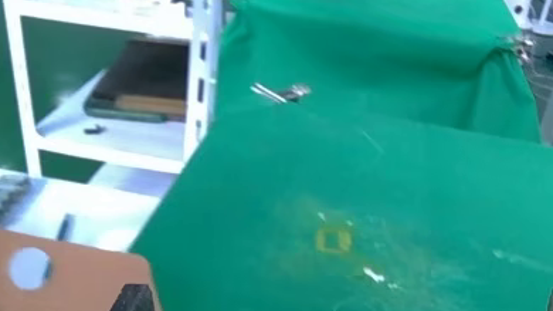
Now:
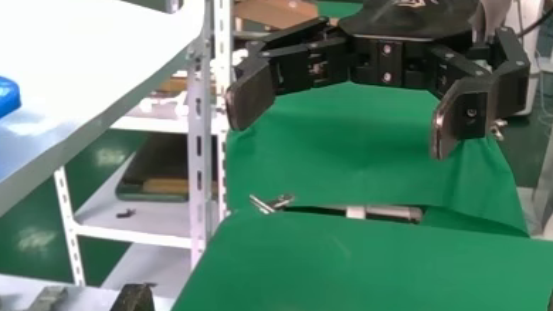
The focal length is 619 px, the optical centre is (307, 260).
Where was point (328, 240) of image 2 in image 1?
[356, 134]
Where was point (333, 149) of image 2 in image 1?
[341, 60]
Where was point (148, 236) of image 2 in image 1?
[122, 155]
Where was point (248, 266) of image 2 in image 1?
[260, 154]
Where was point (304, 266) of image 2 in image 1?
[327, 158]
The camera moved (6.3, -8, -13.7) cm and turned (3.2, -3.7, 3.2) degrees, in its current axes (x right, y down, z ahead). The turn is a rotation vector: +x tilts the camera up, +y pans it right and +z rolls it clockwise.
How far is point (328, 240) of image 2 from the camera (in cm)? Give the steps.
Match in image 1: (356, 134)
Lens distortion: small
Without the rotation = (356, 134) rotated by (-3.2, 3.7, -3.2) degrees = (390, 165)
Disparity in y = 165 - 240 = -75 px
Pixels from centre = 165 - 260 = -95 px
Depth = (focal length * move down - pixels from centre * move ahead) / disparity = (619 * (-8) - (-95) * (-13.7)) / (-75) = (-4952 - 1301.5) / (-75) = -6253.5 / (-75) = 83.4 cm
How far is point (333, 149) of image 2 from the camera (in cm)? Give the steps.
Match in image 1: (341, 60)
Lens distortion: small
Without the rotation = (341, 60) rotated by (-3.2, 3.7, -3.2) degrees = (370, 94)
Disparity in y = 94 - 149 = -55 px
Pixels from centre = 94 - 260 = -166 px
Depth = (focal length * move down - pixels from centre * move ahead) / disparity = (619 * (-8) - (-166) * (-13.7)) / (-55) = (-4952 - 2274.2) / (-55) = -7226.2 / (-55) = 131.4 cm
